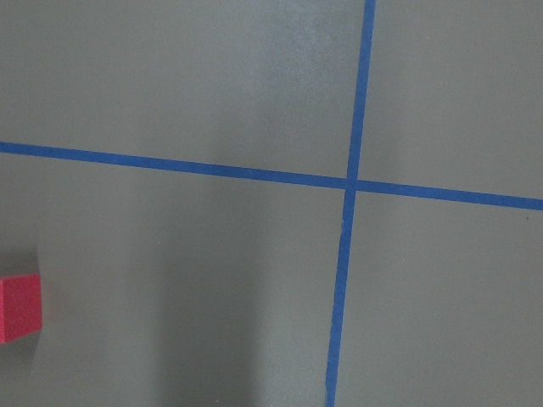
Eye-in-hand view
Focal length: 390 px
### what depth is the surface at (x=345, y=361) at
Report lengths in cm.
35.7cm

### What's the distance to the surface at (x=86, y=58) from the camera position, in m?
0.375m

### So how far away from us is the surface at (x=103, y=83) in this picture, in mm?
374mm

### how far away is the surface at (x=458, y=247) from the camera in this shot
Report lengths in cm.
36.0cm

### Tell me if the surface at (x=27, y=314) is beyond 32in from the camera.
no

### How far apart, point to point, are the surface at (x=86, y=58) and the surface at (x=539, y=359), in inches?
20.0in

